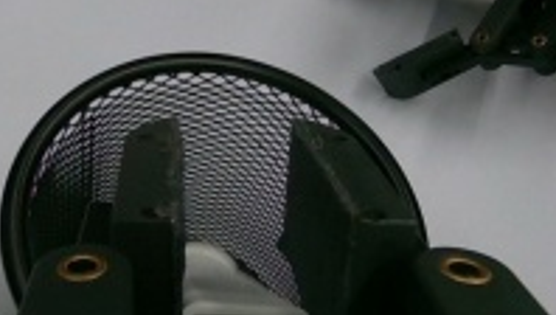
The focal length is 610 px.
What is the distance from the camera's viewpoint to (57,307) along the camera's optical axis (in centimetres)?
6.1

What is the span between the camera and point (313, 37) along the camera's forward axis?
31.8 cm

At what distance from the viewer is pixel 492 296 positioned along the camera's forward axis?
0.071 metres

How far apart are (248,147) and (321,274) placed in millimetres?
87

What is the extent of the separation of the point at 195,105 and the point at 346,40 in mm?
180

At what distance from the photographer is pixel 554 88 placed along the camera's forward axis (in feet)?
1.110

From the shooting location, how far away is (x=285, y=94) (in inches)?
6.07

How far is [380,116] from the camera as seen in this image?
0.296 metres

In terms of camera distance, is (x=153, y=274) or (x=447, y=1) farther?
(x=447, y=1)

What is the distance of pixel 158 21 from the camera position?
0.983 ft

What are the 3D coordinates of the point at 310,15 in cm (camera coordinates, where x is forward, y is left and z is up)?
(32.9, -1.6, 7.6)

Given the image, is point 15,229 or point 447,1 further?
point 447,1

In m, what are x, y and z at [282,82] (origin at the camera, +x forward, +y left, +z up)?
(0.154, -0.001, 0.019)

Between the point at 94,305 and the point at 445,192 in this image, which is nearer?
the point at 94,305

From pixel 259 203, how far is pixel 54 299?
126 millimetres

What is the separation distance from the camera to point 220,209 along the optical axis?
191 millimetres

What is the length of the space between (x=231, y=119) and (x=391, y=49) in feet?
0.605

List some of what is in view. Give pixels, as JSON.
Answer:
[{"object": "black mesh cup", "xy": [51, 153]}]
